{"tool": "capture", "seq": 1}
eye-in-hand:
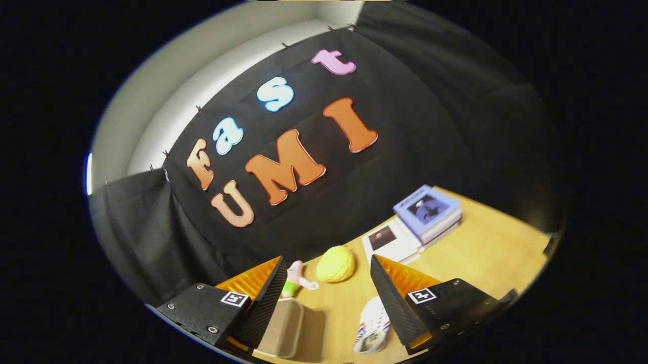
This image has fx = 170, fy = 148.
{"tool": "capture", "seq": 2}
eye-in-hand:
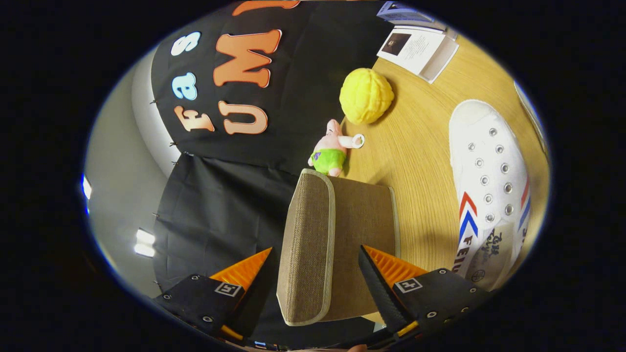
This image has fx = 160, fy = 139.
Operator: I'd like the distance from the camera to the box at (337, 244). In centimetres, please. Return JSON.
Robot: {"estimate_cm": 19.4}
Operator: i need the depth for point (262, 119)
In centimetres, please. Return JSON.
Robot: {"estimate_cm": 79.4}
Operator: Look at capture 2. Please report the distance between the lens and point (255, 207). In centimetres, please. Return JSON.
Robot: {"estimate_cm": 98.9}
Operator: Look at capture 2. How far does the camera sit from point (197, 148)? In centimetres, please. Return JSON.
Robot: {"estimate_cm": 106.4}
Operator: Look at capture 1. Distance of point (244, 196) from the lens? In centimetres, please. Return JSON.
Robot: {"estimate_cm": 89.4}
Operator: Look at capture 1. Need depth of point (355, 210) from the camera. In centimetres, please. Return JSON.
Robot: {"estimate_cm": 85.3}
